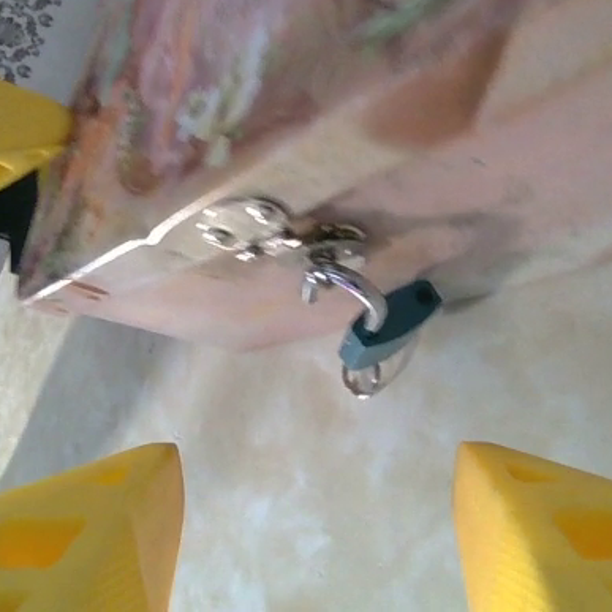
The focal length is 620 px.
**Question:** If you tore the picture into two strips with a vertical tear separating the silver hasp located at (x=260, y=230) from the padlock located at (x=392, y=321), which strip would the padlock located at (x=392, y=321) be on, the left or right strip?
a. right
b. left
**Answer:** a

**Question:** To crop this photo so the silver hasp located at (x=260, y=230) is cut out but the padlock located at (x=392, y=321) stays in, which side should be trimmed: left or right?
a. left
b. right
**Answer:** a

